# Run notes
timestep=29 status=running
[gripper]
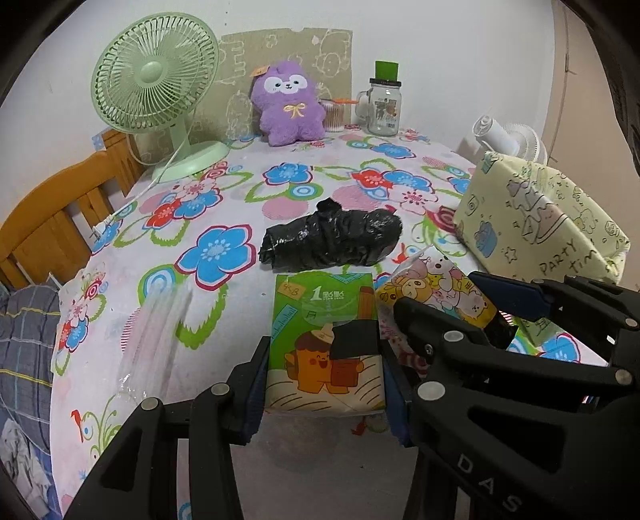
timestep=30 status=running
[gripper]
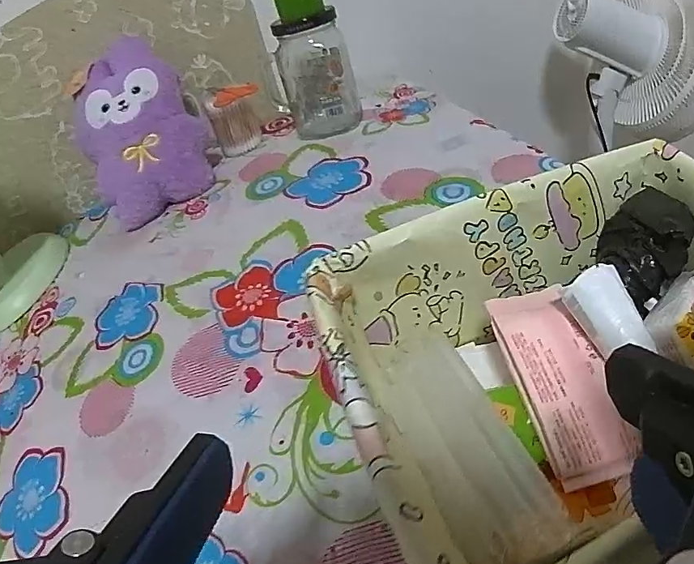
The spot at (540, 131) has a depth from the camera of 33 inches.
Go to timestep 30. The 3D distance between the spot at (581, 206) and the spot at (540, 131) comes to 27 inches.
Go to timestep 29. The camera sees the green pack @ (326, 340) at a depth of 4 inches.
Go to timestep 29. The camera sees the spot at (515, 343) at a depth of 6 inches.
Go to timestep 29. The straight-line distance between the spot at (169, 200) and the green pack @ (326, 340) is 14 inches.
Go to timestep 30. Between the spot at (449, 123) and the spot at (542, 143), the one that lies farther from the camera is the spot at (542, 143).
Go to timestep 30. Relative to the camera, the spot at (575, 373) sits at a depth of 7 inches.
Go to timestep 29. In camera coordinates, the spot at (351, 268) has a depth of 8 inches.
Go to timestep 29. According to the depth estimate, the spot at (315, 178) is 13 inches from the camera.
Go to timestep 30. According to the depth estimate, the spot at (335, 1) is 24 inches from the camera.
